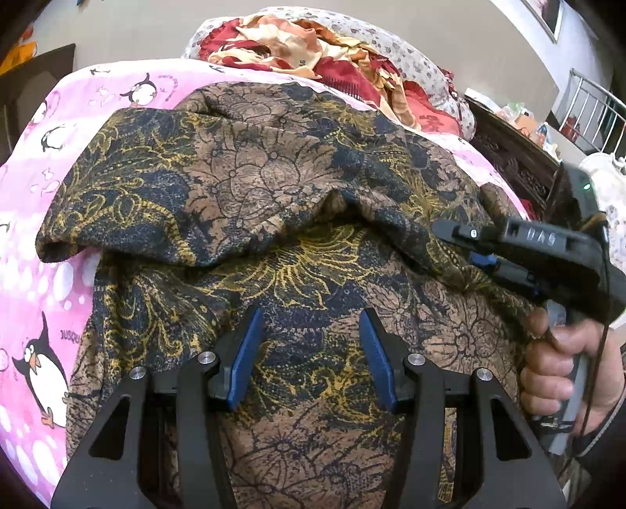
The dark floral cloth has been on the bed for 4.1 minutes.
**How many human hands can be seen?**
One.

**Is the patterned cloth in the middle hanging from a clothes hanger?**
No, it isn't.

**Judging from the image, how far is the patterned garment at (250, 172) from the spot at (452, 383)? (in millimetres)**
161 millimetres

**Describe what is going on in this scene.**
A dark cloth with gold and brown floral patterns lies on a bed with a pink sheet, with two black gripper fingers with blue inner pads in the foreground. On the right, a hand holds another black and grey gripper device near the cloth. More patterned fabric is piled at the far end of the bed.

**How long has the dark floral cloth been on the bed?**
4.1 minutes.

